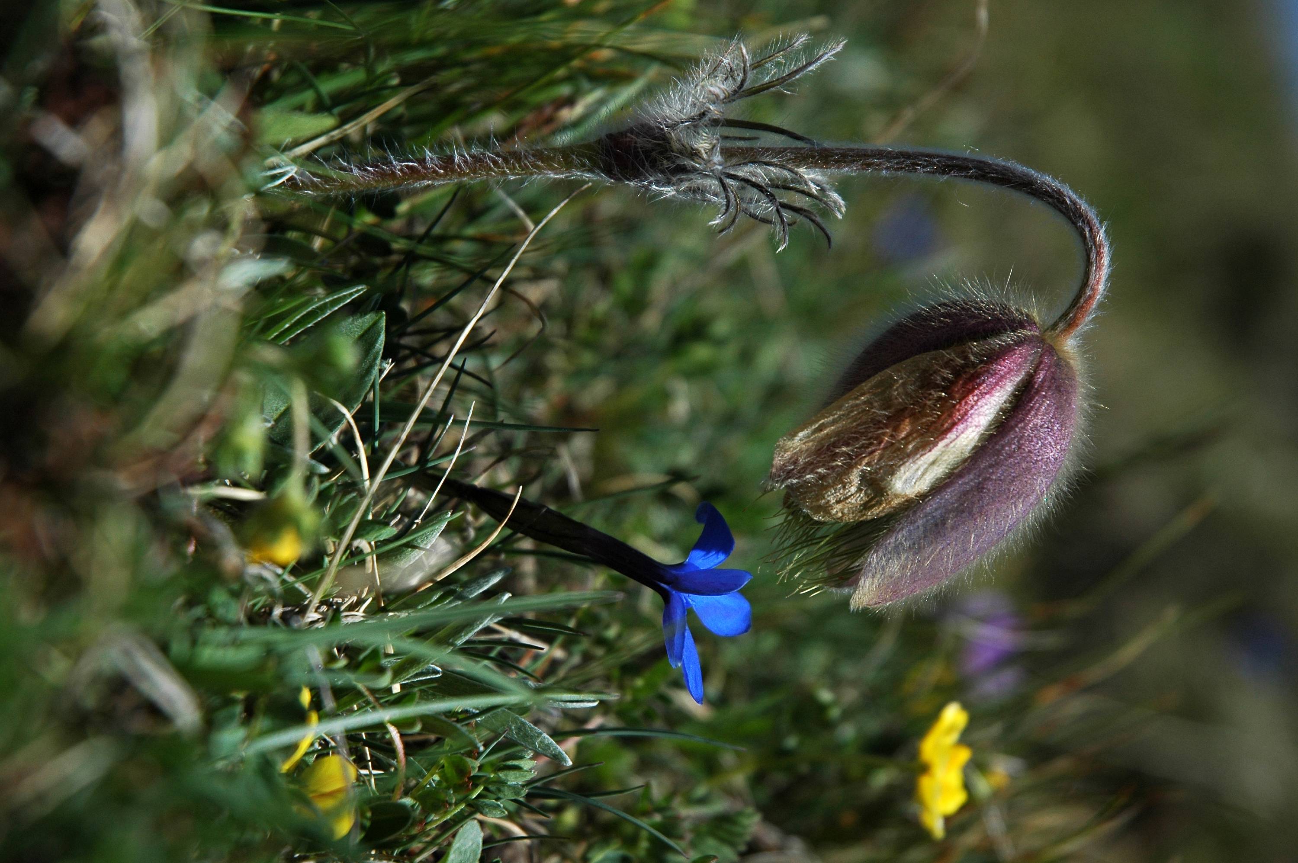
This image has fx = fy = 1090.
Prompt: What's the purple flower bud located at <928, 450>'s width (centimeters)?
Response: 2.1 cm.

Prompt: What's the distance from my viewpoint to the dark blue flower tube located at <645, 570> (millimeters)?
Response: 93 mm.

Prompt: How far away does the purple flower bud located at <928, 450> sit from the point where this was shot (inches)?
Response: 3.8 in.

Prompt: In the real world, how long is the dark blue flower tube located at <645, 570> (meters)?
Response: 0.029 m.

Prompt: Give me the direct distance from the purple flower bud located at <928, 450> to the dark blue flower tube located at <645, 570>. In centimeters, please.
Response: 2.7 cm.

